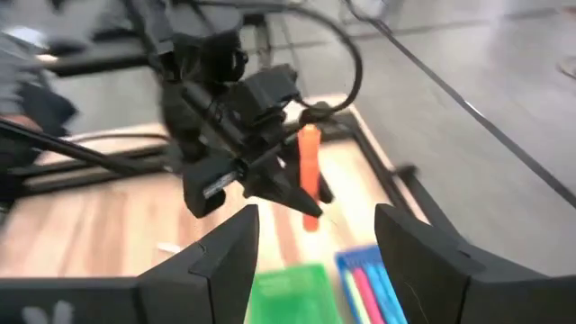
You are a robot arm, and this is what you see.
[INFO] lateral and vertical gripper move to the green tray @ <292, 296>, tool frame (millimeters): left by 4 and down by 289
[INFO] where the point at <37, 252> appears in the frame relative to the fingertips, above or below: below
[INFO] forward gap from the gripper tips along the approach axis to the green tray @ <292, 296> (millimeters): 247
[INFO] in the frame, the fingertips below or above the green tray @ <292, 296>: above
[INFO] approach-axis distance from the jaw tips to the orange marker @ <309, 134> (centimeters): 18
